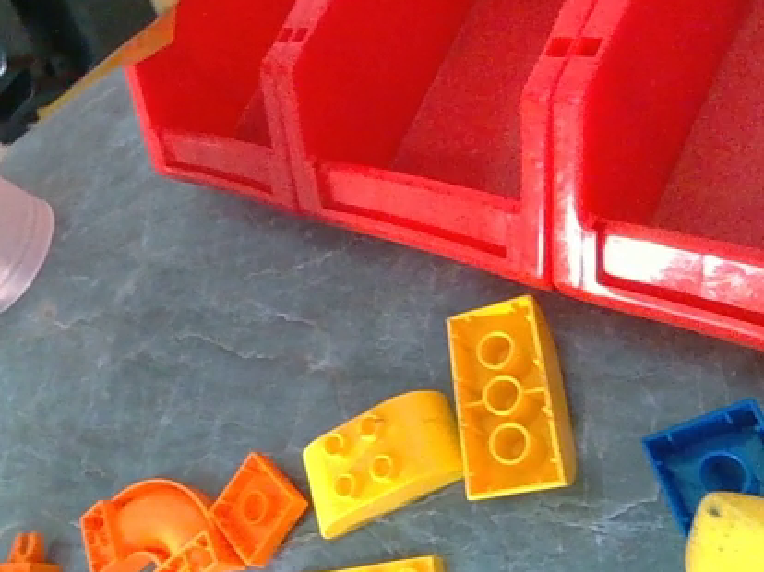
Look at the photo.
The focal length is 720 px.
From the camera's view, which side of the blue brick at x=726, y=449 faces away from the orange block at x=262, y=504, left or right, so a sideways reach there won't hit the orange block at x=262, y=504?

Right

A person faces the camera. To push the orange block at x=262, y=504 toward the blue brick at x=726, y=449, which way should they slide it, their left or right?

Left

